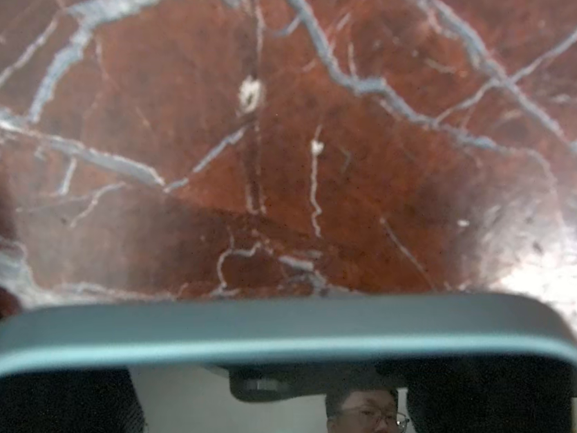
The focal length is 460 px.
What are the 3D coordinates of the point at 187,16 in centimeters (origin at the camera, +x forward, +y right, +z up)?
(6.8, -1.5, 2.8)

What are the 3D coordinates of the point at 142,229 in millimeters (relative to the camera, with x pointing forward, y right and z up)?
(83, -26, -2)

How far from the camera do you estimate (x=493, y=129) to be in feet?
0.23

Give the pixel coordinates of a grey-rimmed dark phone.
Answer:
(204,431)

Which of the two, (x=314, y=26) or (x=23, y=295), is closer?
(x=314, y=26)

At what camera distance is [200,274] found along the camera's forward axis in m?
0.09

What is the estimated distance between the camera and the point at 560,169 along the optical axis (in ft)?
0.23

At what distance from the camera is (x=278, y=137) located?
2.90 inches

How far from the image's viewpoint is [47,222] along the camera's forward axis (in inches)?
3.31

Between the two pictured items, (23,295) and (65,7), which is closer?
(65,7)

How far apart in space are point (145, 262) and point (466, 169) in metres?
0.06

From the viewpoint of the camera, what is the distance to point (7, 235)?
8.6cm

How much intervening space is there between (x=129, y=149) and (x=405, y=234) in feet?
0.16

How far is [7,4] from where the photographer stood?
2.74 inches

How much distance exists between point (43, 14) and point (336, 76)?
0.04m

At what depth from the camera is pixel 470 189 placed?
0.07 metres
